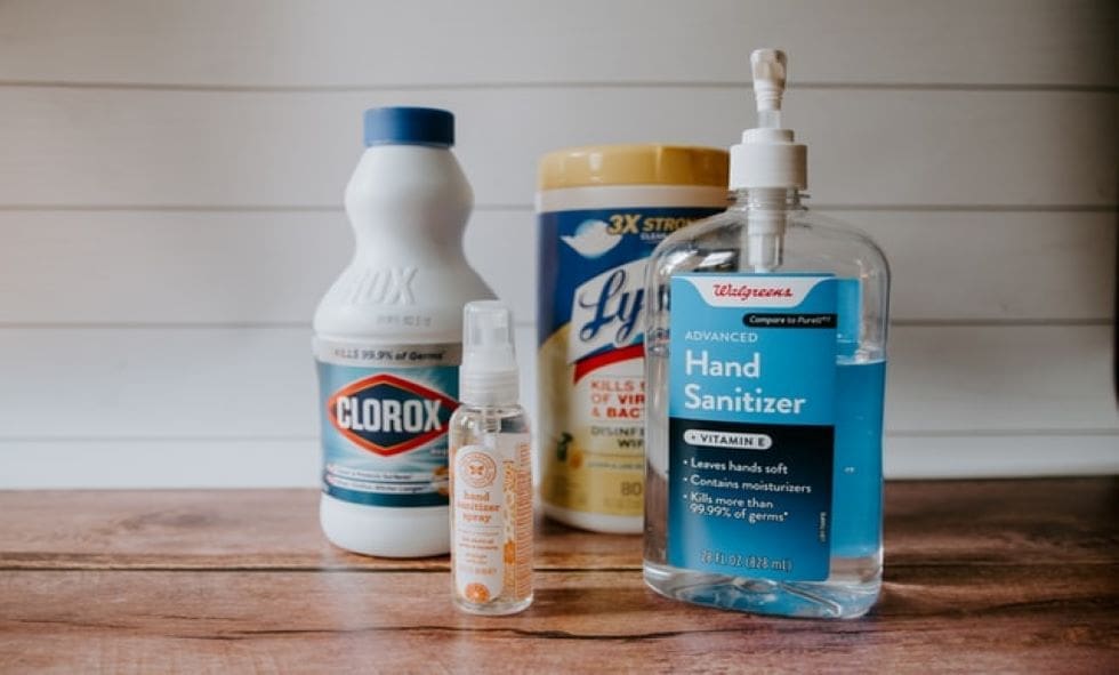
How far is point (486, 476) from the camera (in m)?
0.52
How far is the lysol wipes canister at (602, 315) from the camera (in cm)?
63.9
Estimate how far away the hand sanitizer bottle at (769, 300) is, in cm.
52.3
